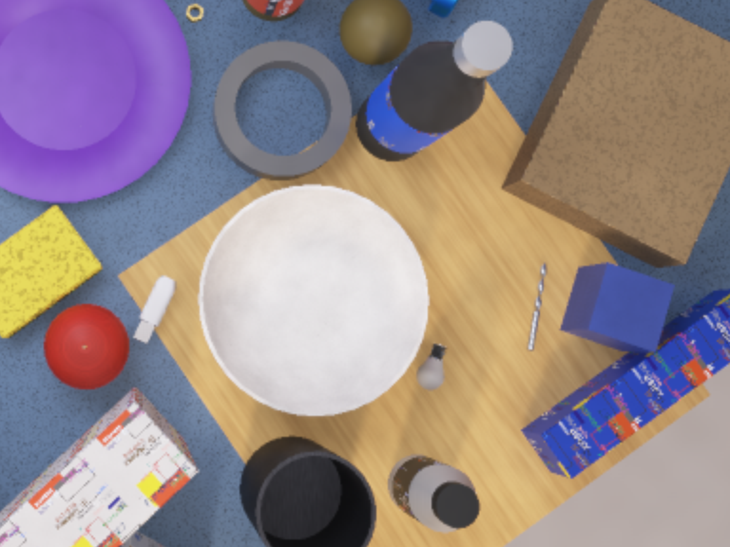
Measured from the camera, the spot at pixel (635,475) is 72 inches away.
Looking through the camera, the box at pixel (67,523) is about 23 inches away.
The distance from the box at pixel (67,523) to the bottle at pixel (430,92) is 14 inches.
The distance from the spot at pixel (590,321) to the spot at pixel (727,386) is 45 inches.
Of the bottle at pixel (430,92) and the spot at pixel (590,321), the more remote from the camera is the spot at pixel (590,321).
